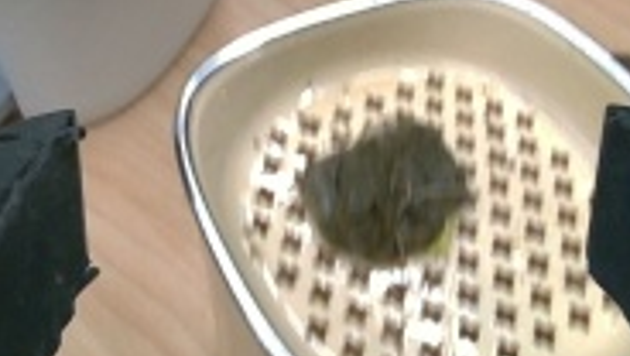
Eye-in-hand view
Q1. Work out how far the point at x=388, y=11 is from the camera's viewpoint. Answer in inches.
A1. 10.0 in

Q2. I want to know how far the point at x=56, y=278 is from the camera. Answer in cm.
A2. 8.4 cm

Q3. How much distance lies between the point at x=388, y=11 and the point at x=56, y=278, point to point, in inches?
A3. 7.5 in

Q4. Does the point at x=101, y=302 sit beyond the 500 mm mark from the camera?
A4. no

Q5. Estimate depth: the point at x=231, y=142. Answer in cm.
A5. 23.2 cm

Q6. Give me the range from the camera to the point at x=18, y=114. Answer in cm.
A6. 35.9 cm

